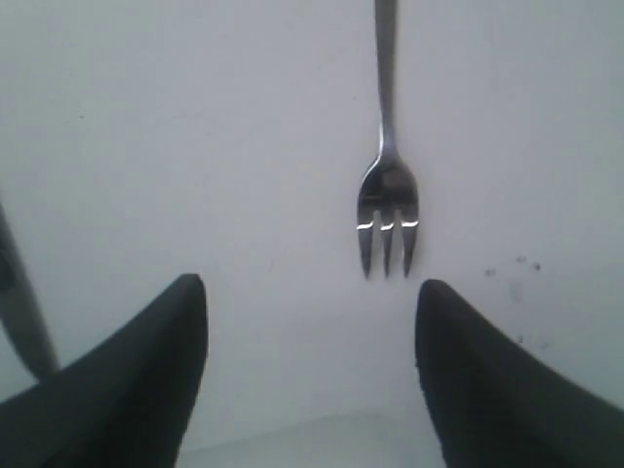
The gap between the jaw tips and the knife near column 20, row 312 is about 16 cm.
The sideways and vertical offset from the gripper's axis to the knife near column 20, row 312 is 13 cm left and 5 cm down.
